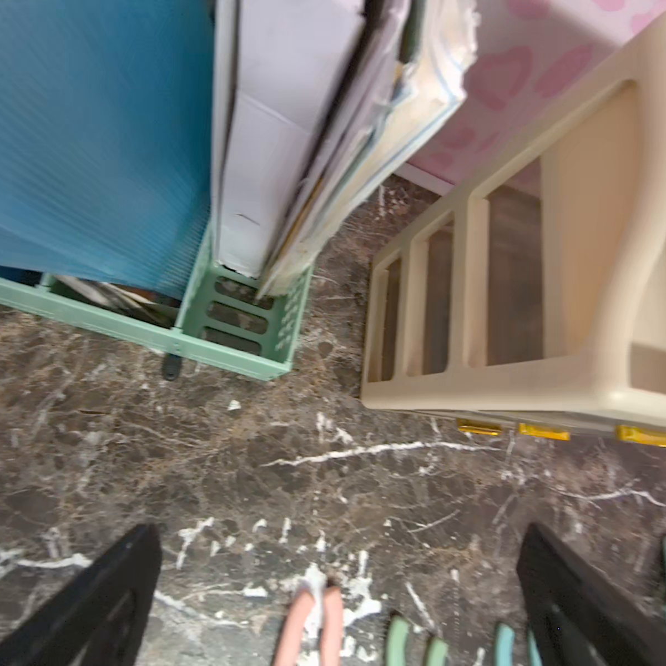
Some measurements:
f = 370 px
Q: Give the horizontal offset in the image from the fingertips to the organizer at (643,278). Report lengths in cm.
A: Right 12.4 cm
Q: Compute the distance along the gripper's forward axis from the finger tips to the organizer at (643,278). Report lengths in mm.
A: 80 mm
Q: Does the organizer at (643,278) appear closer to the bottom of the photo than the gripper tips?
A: No
